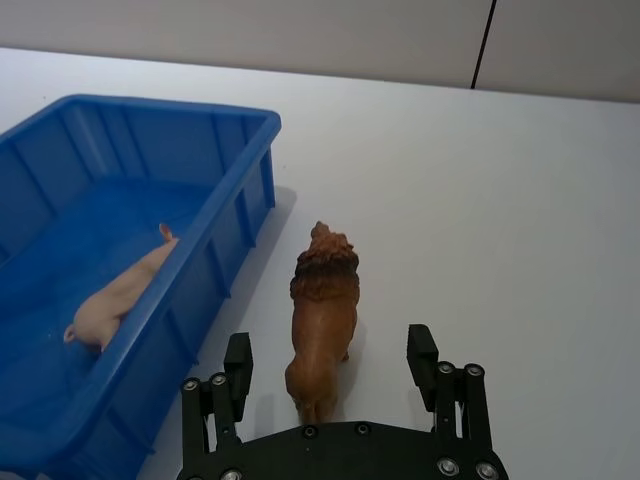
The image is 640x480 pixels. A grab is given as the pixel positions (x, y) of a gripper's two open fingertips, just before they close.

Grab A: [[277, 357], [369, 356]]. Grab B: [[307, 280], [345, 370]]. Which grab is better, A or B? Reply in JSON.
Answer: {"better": "A", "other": "too_narrow"}

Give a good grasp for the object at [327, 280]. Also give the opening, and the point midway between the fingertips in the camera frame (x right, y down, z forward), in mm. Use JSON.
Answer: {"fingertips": [[268, 321], [381, 321]], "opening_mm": 56, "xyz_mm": [3, 40, 194]}

